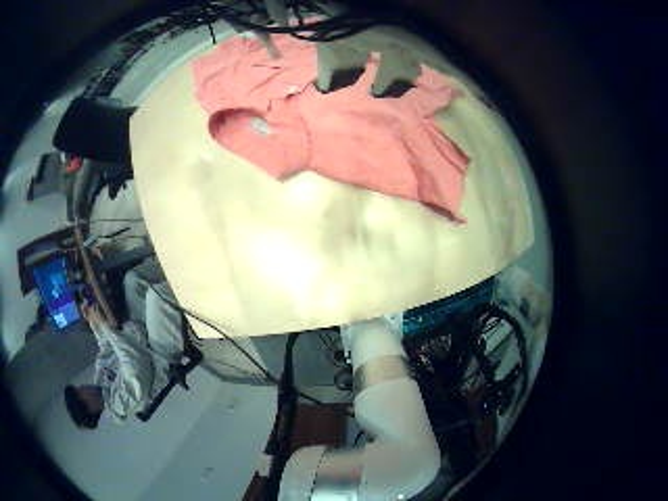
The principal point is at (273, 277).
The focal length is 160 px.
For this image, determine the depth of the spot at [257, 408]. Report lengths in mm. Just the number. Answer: 1284
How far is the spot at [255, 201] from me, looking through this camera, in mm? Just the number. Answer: 233
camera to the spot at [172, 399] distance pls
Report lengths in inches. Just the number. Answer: 50.6
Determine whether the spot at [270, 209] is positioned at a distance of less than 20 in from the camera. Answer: yep
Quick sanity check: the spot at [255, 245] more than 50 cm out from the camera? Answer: nope
